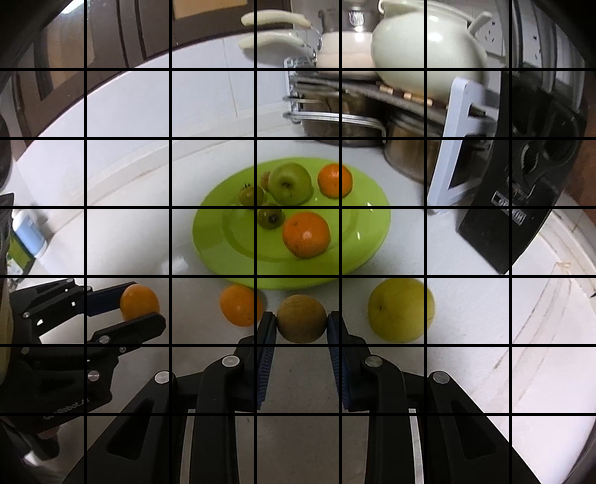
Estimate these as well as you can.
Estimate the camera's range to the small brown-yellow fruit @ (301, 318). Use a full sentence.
The camera depth at the small brown-yellow fruit @ (301, 318) is 11.5 cm.
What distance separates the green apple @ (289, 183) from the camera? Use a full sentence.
Looking through the camera, the green apple @ (289, 183) is about 24.0 cm away.
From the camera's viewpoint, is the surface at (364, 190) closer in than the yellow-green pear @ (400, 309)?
No
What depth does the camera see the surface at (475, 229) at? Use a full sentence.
Seen from the camera, the surface at (475, 229) lies at a depth of 20.3 cm.
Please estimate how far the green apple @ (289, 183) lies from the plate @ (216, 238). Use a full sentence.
The estimated distance from the plate @ (216, 238) to the green apple @ (289, 183) is 9.8 cm.
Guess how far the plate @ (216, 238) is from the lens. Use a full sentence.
The plate @ (216, 238) is at a depth of 23.2 cm.
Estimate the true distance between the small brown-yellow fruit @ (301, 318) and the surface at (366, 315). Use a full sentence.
A straight line from the small brown-yellow fruit @ (301, 318) to the surface at (366, 315) would be 8.6 cm long.
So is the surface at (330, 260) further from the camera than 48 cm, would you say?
No
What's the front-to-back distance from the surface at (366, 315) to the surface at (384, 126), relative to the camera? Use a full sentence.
The difference in camera distance, the surface at (384, 126) minus the surface at (366, 315), is 12.4 cm.
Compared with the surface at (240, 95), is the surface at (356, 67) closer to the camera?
Yes
